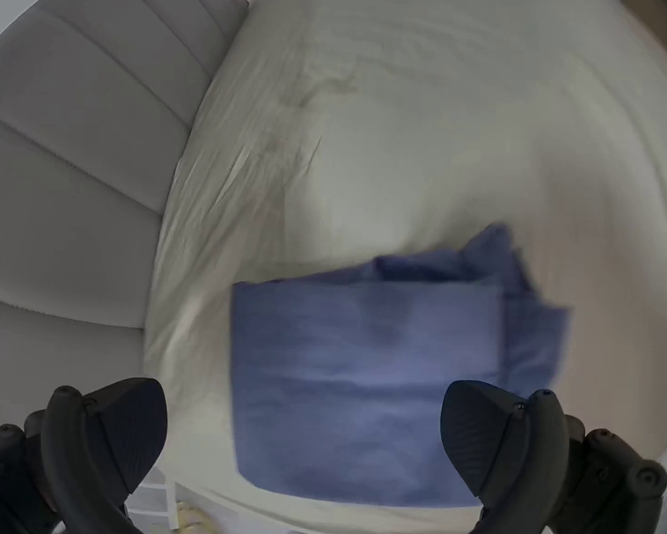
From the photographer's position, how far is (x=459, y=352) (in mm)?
168

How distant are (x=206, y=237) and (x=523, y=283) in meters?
0.315

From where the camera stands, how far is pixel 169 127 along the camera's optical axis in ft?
1.043

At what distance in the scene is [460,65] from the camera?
0.243 meters

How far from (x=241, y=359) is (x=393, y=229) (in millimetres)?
172

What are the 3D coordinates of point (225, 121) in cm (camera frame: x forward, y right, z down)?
(31.8, -15.3, -21.3)

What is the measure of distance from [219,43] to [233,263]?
53.9 cm

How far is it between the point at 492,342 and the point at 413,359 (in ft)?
0.203

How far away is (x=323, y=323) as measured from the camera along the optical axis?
0.626 feet

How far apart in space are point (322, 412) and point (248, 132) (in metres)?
0.325

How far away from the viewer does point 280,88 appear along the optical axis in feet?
0.999

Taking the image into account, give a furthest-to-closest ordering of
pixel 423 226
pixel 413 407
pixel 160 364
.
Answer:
1. pixel 160 364
2. pixel 423 226
3. pixel 413 407

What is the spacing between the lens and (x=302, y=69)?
304mm

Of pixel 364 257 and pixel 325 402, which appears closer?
pixel 325 402

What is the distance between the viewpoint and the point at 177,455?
0.701 feet

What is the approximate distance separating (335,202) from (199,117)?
11.85 inches

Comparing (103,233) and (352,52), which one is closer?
(103,233)

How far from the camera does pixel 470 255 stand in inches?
7.50

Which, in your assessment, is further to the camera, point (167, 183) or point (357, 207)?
point (167, 183)

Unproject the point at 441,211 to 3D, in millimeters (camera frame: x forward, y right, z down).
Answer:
(214, 95, -47)

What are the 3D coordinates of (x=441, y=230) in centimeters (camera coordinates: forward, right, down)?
(21.1, 9.3, -3.0)

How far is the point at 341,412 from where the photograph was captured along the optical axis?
17.9cm

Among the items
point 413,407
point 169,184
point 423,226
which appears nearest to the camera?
point 413,407
